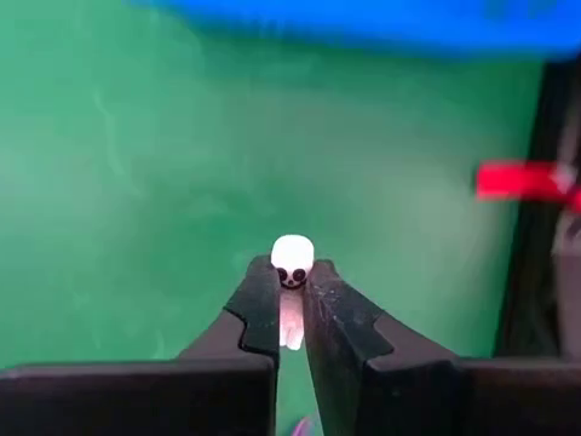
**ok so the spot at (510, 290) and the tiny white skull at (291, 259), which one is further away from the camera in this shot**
I'd go with the spot at (510, 290).

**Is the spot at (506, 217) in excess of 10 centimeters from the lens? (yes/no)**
Yes.

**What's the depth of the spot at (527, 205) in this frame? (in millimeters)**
I'd estimate 195 millimeters.

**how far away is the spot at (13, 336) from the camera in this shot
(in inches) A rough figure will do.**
Approximately 7 inches.

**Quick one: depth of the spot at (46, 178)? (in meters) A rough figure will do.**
I'd say 0.17 meters.

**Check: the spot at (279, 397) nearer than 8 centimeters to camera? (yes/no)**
No.

